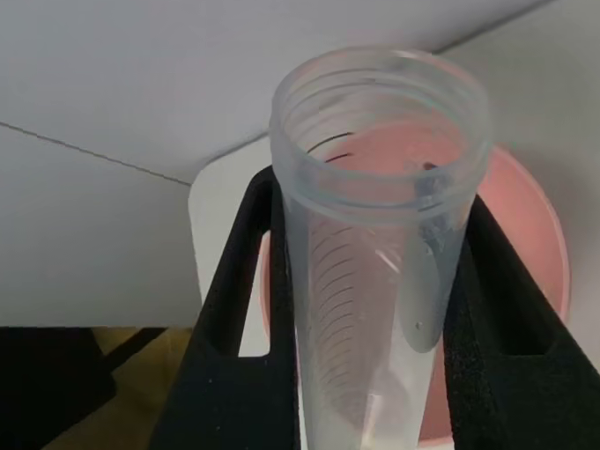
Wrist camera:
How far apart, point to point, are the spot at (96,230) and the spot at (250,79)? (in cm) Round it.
25
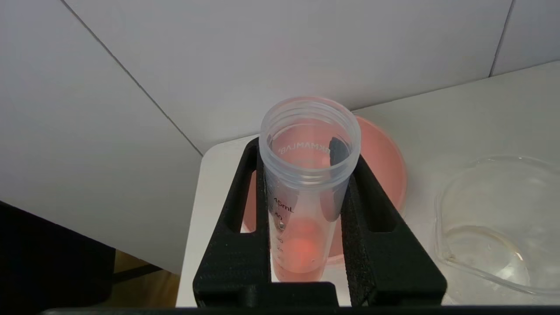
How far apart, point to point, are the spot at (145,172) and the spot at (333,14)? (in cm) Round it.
39
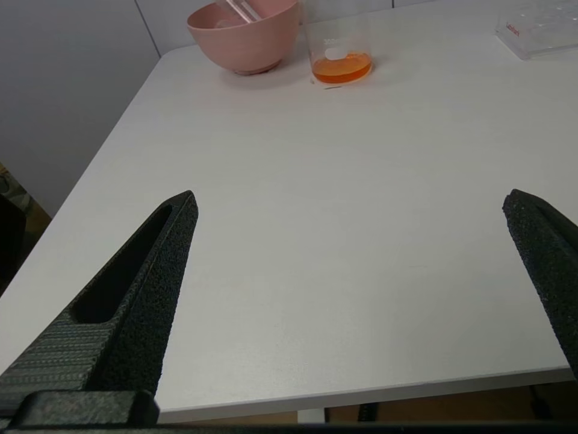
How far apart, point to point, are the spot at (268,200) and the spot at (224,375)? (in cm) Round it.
15
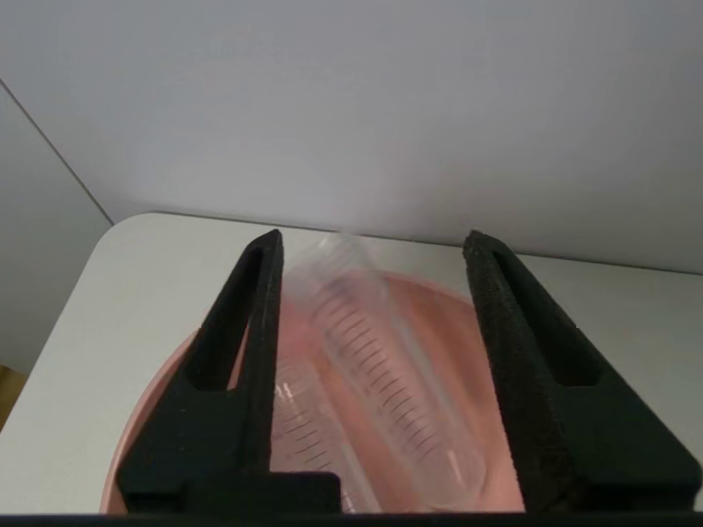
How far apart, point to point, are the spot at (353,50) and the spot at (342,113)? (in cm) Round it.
3
